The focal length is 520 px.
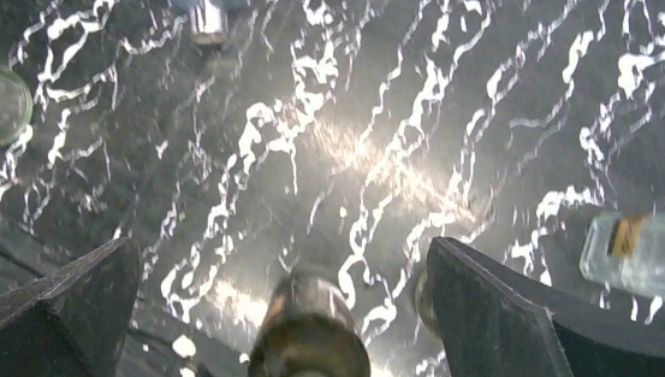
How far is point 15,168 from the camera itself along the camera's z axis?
481 millimetres

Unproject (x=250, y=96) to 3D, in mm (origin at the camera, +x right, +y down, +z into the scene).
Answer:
(-79, -88, 496)

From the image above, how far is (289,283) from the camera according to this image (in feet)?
1.509

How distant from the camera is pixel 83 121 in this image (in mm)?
486

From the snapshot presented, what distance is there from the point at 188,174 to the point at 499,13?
33.6cm

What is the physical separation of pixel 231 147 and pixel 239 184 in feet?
0.120

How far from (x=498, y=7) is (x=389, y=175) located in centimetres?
19.3

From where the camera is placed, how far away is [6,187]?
1.576ft

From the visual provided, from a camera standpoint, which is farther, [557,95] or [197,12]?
[557,95]

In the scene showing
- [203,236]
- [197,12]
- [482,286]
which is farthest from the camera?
[203,236]

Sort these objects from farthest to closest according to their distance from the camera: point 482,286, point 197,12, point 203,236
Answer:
point 203,236 > point 197,12 > point 482,286

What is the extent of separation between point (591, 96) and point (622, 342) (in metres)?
0.496

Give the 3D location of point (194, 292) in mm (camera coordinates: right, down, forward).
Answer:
(-132, 98, 488)

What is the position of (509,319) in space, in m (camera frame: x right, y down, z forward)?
(0.032, 0.024, 0.098)

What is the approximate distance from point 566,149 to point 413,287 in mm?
195

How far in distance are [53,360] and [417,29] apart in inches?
18.62

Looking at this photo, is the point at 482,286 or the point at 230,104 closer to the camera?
the point at 482,286

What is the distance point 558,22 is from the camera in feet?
1.685

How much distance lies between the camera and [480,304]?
11.2 cm

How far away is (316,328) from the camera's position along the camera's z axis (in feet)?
0.997

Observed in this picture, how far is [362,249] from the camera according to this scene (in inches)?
19.57

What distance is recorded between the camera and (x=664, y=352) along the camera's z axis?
0.215 ft

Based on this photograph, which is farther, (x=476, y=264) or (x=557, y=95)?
(x=557, y=95)
